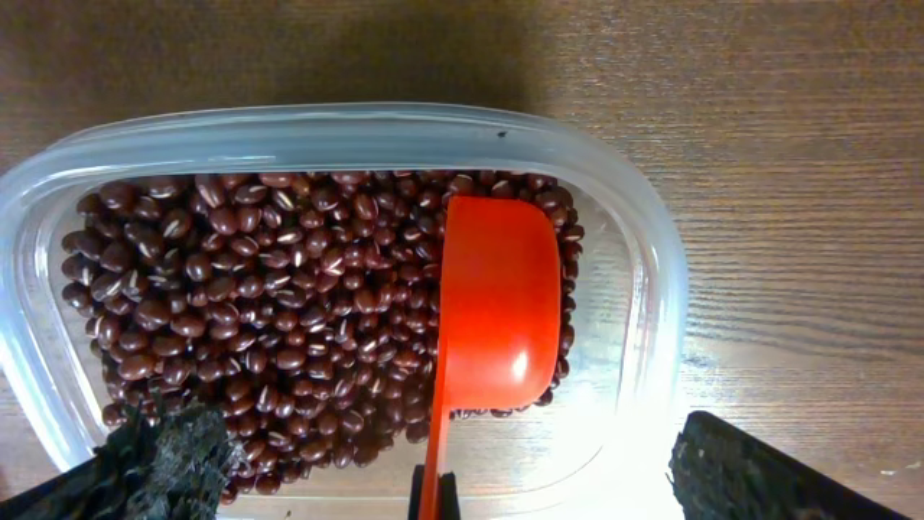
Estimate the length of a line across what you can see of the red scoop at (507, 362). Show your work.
True size ≈ 2.9 cm
Opposite edges: (437, 356), (554, 367)
Apparent size = sqrt((554 - 437)^2 + (367 - 356)^2) = 118 px
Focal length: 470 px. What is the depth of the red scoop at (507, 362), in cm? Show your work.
Distance = focal length * true size / apparent size = 470 * 2.9 / 118 = 11.6 cm
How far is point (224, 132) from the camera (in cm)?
9.3
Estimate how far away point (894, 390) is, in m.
0.202
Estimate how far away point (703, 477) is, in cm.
8.6
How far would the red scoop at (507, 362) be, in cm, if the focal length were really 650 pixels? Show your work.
Distance = focal length * true size / apparent size = 650 * 2.9 / 118 = 16.0 cm
